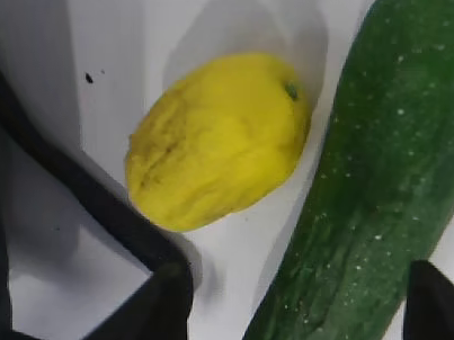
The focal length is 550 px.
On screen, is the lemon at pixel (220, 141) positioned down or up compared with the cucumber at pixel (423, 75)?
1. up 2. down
2
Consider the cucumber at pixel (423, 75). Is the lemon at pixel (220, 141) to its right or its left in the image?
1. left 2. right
1
